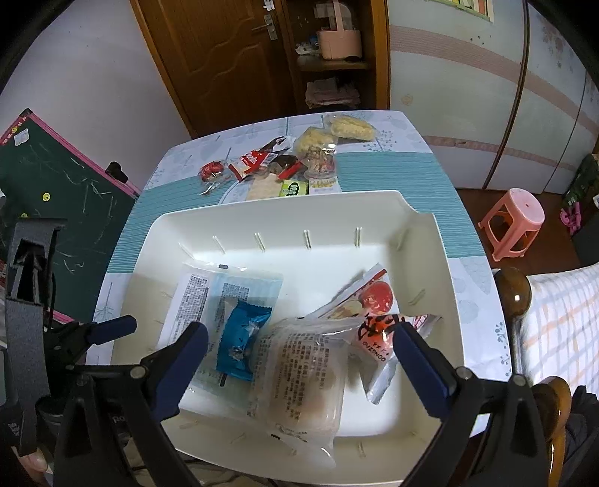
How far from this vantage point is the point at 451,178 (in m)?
1.056

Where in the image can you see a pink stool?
(513,220)

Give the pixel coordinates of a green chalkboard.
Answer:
[63,209]

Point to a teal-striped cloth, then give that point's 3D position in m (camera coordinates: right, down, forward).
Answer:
(393, 168), at (0.157, -0.151, 0.343)

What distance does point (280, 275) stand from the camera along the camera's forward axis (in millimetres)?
272

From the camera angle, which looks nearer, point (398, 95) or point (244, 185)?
point (244, 185)

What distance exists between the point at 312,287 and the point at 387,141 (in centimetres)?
33.1

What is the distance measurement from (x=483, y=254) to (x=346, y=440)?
28.4cm

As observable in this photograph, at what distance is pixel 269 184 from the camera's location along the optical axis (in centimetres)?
34.4

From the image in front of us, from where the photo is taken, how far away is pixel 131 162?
91.5cm

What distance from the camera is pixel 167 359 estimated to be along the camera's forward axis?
70mm

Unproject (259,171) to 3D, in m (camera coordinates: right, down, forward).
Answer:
(-0.068, -0.146, 0.362)

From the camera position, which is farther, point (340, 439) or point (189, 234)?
point (189, 234)

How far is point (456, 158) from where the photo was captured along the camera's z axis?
0.933 metres

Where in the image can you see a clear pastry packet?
[299,378]

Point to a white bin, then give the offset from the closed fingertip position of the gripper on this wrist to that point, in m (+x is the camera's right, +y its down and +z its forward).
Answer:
[430,240], offset (0.118, -0.053, 0.055)

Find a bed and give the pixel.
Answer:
(562, 330)

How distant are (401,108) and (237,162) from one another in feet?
2.626

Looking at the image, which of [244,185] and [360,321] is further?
[244,185]

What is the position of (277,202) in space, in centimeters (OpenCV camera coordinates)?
(-2.3, -5.6, 22.6)

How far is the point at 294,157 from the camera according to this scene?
0.350 meters

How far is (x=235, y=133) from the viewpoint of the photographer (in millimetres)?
497

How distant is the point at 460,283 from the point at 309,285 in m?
0.188
